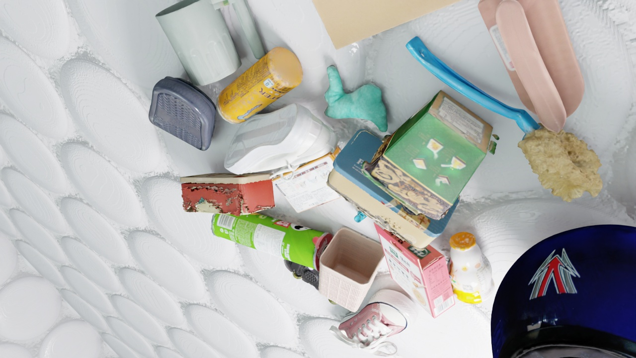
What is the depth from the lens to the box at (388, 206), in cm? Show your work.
Edge pixels: (340, 150), (444, 230)
Actual size parallel to the image plane ≈ 17.9 cm
Size in pixels = sqrt((444 - 340)^2 + (230 - 150)^2) = 131 px
Focal length ≈ 460 px
Depth = focal length * actual size / size in pixels = 460 * 17.9 / 131 = 62.9 cm
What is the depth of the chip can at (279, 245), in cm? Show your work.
Edge pixels: (213, 214), (323, 252)
Actual size parallel to the image plane ≈ 21.7 cm
Size in pixels = sqrt((323 - 213)^2 + (252 - 214)^2) = 116 px
Depth = focal length * actual size / size in pixels = 460 * 21.7 / 116 = 86.1 cm
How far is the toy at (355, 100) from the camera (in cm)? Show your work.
Edge pixels: (324, 93), (386, 110)
Actual size parallel to the image plane ≈ 8.5 cm
Size in pixels = sqrt((386 - 324)^2 + (110 - 93)^2) = 64 px
Depth = focal length * actual size / size in pixels = 460 * 8.5 / 64 = 61.1 cm
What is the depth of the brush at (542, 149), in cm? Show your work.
Edge pixels: (417, 36), (578, 198)
Actual size parallel to the image plane ≈ 24.8 cm
Size in pixels = sqrt((578 - 417)^2 + (198 - 36)^2) = 228 px
Depth = focal length * actual size / size in pixels = 460 * 24.8 / 228 = 50.0 cm
